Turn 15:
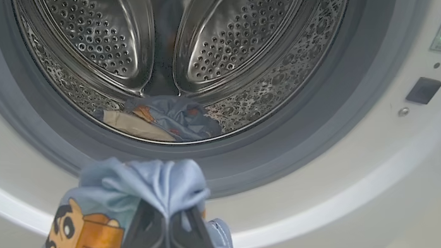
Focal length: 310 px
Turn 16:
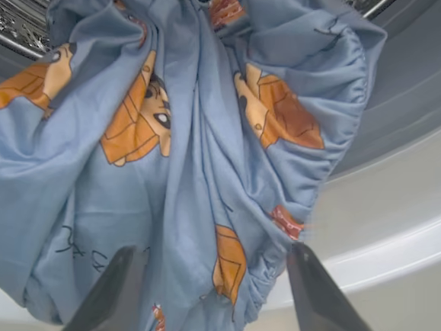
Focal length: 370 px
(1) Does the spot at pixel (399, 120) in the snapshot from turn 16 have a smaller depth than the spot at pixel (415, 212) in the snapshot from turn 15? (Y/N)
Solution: Y.
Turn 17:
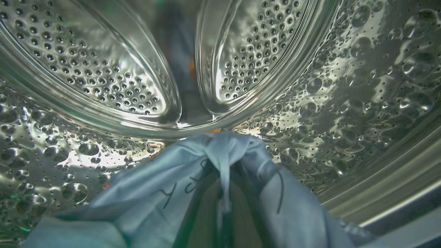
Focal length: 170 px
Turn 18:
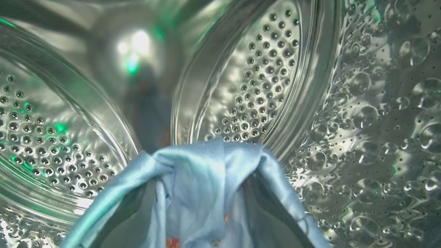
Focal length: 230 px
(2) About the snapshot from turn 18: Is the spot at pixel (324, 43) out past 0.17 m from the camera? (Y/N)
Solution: Y.
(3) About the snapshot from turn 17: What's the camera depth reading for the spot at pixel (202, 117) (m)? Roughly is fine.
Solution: 0.36
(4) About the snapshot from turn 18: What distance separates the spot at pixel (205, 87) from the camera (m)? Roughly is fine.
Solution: 0.32
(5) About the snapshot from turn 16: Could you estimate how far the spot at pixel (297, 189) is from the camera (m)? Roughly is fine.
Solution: 0.14
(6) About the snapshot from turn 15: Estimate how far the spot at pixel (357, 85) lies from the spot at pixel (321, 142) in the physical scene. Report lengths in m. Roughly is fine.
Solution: 0.06
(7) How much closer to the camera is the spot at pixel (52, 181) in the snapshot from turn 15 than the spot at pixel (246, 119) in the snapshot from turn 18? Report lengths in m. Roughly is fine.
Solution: 0.07
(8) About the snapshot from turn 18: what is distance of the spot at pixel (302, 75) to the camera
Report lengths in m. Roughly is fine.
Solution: 0.34
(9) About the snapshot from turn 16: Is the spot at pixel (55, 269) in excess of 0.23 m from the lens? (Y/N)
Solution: N.
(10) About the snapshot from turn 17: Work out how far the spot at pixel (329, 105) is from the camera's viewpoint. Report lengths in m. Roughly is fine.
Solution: 0.24
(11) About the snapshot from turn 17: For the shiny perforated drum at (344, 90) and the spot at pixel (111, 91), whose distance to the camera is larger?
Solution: spot at pixel (111, 91)
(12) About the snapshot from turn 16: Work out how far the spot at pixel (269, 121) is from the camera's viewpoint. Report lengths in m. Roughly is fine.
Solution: 0.14
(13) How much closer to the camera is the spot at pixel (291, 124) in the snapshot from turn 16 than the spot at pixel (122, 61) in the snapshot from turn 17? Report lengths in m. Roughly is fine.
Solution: 0.13
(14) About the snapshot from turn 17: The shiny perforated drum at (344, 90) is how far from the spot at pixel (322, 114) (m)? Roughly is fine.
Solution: 0.04
